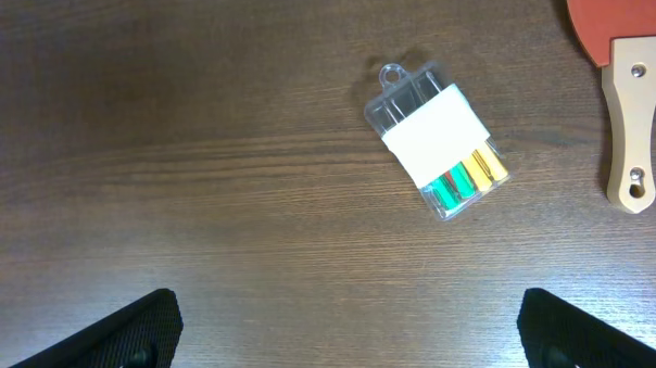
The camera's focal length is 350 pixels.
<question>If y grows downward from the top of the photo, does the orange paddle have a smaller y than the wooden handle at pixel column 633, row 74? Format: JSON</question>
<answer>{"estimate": "yes"}</answer>
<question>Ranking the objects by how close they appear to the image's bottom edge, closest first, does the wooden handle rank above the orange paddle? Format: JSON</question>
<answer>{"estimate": "yes"}</answer>
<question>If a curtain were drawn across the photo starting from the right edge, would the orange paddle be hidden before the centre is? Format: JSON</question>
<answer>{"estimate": "yes"}</answer>
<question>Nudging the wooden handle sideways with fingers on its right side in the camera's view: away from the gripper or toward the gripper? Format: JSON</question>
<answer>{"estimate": "toward the gripper"}</answer>
